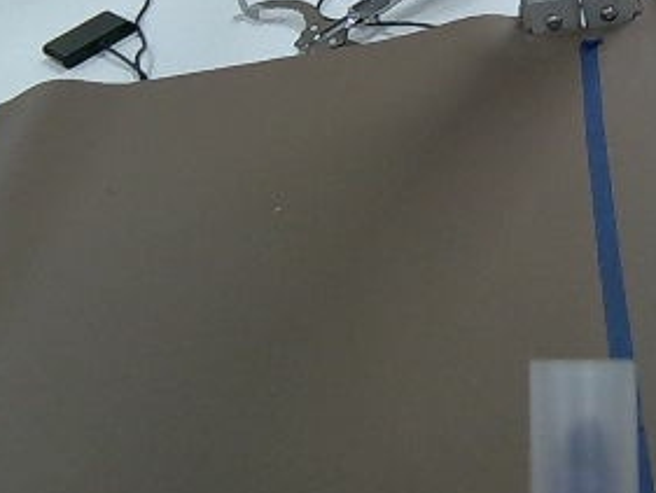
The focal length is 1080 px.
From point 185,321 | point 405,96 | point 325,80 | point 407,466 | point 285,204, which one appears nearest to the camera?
point 407,466

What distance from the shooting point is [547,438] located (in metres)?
0.16

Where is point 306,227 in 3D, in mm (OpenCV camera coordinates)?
(-10, -10, 561)

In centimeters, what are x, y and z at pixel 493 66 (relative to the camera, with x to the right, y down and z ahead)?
(9.6, -10.5, 61.9)

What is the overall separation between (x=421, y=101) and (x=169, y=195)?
0.491 ft

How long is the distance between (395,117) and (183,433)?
22.2 centimetres

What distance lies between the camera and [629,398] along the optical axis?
0.16m

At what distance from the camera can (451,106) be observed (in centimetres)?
60.2

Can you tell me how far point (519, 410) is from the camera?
432 millimetres

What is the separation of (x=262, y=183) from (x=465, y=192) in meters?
0.12

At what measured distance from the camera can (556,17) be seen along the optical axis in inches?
24.02

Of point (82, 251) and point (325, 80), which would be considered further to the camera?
point (325, 80)

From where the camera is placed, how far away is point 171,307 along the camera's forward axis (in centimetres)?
54.6

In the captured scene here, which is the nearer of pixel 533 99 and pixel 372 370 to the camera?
pixel 372 370

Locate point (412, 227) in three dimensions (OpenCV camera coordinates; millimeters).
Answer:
(42, -9, 536)

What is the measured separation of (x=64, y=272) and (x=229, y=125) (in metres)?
0.13

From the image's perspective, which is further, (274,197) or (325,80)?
(325,80)

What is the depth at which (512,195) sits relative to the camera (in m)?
0.53

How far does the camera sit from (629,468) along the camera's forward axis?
0.505 feet

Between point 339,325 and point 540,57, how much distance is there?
217 millimetres

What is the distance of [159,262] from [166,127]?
127 millimetres

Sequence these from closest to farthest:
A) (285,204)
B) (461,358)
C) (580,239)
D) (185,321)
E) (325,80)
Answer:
1. (461,358)
2. (580,239)
3. (185,321)
4. (285,204)
5. (325,80)

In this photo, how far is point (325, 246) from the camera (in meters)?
0.55
